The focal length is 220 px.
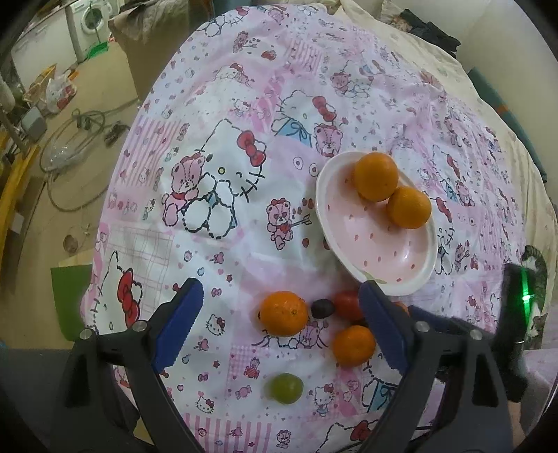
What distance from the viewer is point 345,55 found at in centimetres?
36.9

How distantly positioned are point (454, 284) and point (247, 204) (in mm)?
325

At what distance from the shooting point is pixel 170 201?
19.3cm

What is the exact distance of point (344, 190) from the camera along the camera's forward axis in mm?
264

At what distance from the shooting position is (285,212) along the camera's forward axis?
22.2 centimetres

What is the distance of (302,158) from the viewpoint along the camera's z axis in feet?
0.832

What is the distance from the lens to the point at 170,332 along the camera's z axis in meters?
0.070

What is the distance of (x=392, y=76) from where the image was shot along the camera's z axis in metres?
0.392

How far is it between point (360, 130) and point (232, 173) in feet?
0.716

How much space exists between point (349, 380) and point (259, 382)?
0.319 ft

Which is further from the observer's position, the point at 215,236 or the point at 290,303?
the point at 215,236

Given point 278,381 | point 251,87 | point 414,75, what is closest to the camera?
point 278,381

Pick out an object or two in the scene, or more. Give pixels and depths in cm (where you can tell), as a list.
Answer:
- washing machine (90, 25)
- red tomato (347, 304): 19.8 cm
- dark grape (321, 308): 19.7 cm
- green grape (286, 388): 14.8 cm
- pink strawberry-print plate (415, 278): 22.2 cm

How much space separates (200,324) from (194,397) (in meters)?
0.075

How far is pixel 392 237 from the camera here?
262 mm

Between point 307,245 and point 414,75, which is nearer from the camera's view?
point 307,245

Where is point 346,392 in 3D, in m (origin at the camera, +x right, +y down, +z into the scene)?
(0.071, 0.180, 0.168)

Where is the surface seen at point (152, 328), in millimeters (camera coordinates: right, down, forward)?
(-50, 41, 66)
